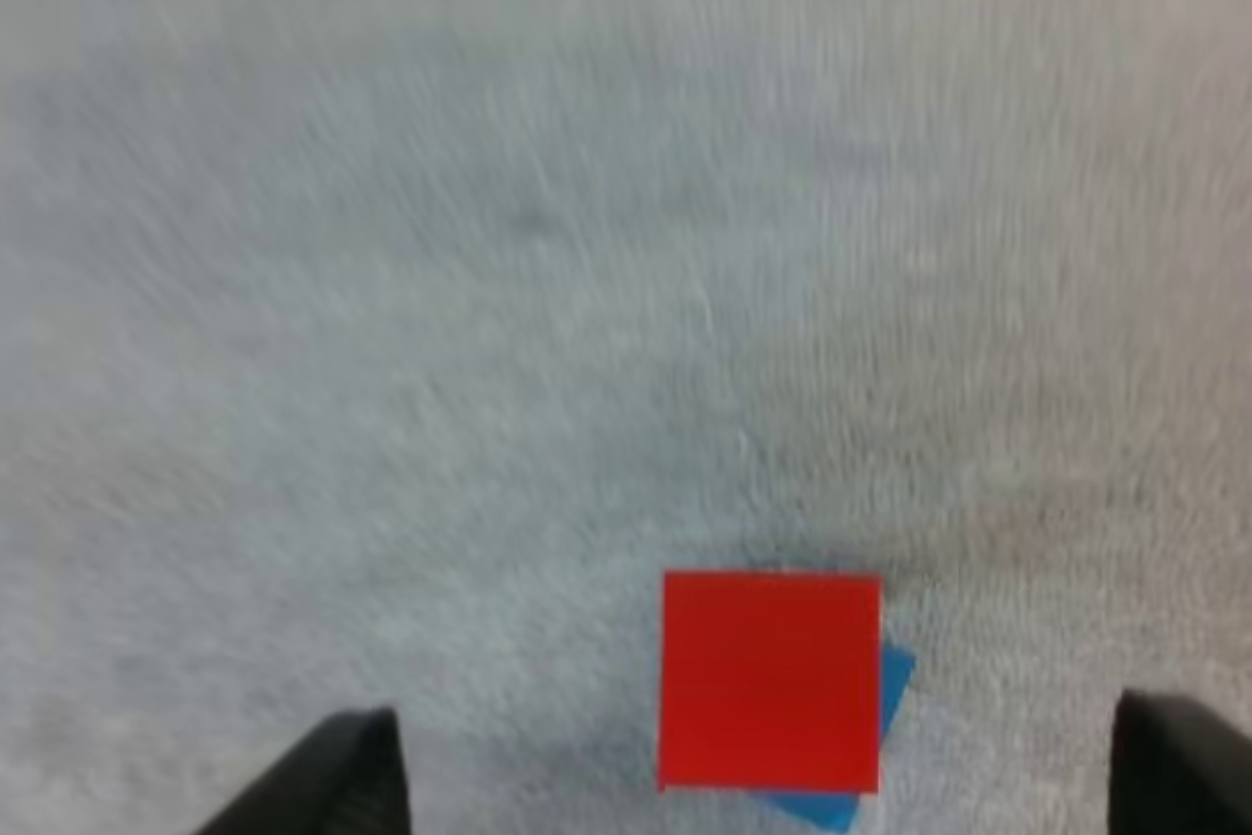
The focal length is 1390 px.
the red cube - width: 4 centimeters
